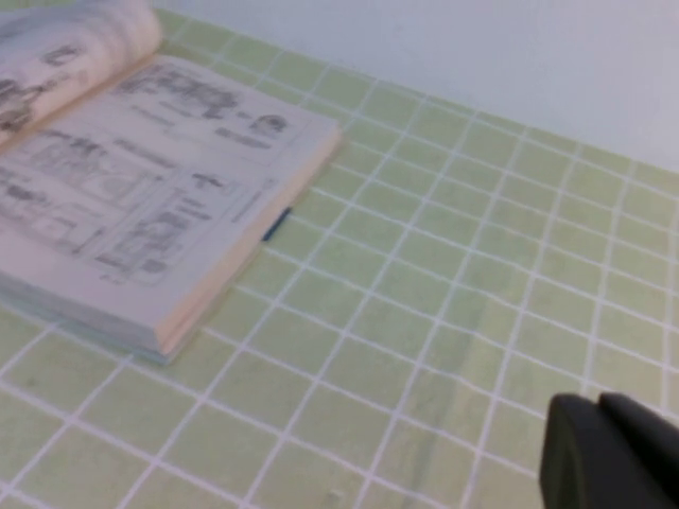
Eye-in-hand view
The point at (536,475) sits 332 mm from the camera.
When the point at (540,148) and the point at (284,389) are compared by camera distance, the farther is the point at (540,148).
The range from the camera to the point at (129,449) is 303 mm.
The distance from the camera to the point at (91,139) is 445 mm.
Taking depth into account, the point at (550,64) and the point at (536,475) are 345 mm apart.
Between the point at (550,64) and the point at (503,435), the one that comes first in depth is the point at (503,435).
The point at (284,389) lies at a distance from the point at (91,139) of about 232 mm.
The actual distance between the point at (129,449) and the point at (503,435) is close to 190 mm.
